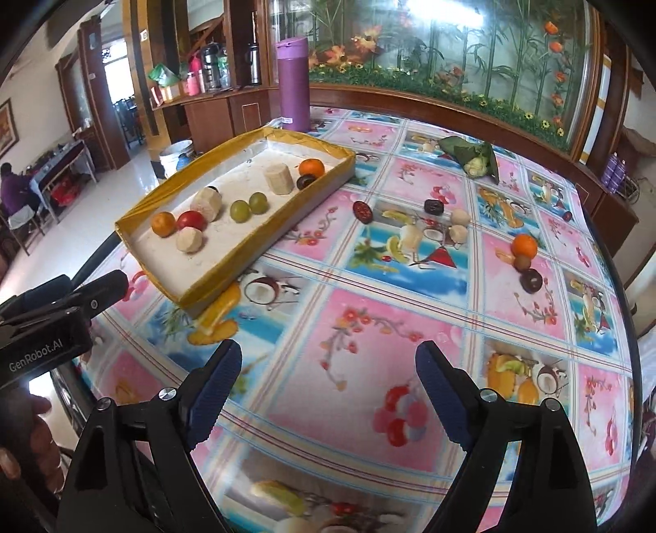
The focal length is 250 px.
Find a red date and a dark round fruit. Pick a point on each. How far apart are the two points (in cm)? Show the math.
Red date: at (362, 211), depth: about 27.4 cm
Dark round fruit: at (532, 281), depth: about 20.7 cm
Gap across the image: about 20.1 cm
Depth gap = 27.4 - 20.7 = 6.7 cm
Distance = sqrt(gap across the image^2 + depth gap^2) = sqrt(20.1^2 + 6.7^2) = 21.2 cm
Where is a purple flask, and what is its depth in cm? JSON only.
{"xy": [293, 84], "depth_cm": 39.2}
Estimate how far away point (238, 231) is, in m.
0.27
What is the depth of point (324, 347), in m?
0.19
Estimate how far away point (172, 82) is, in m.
1.17
